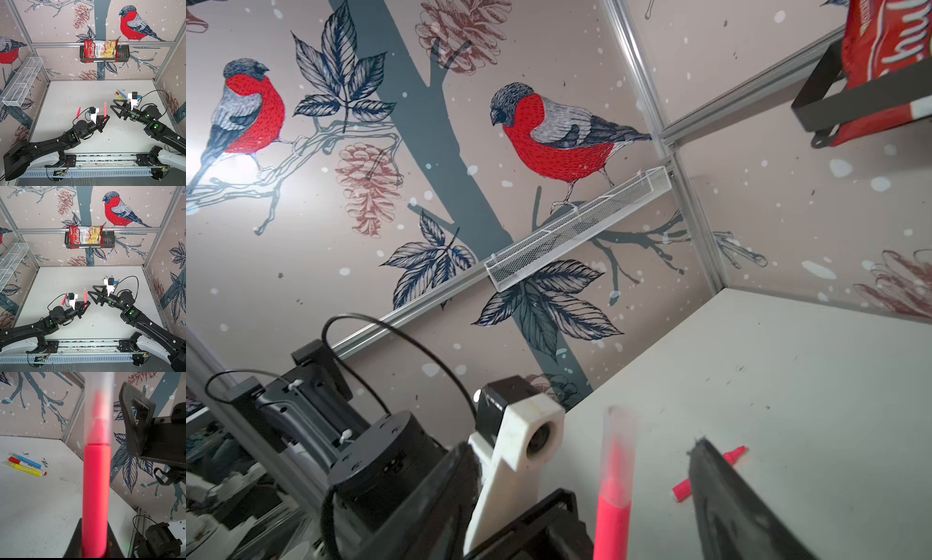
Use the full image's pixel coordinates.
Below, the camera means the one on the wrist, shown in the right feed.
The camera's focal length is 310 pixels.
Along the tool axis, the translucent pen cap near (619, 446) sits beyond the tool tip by 3 cm.
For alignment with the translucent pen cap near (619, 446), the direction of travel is right.
